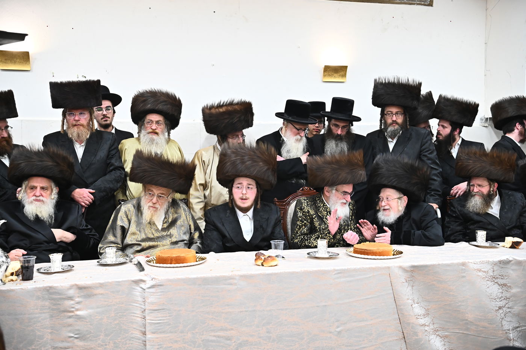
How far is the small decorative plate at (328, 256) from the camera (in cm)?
302.0
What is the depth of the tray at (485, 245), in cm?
347.0
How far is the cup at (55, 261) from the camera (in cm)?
296.5
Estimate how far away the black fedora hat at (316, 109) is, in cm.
440.0
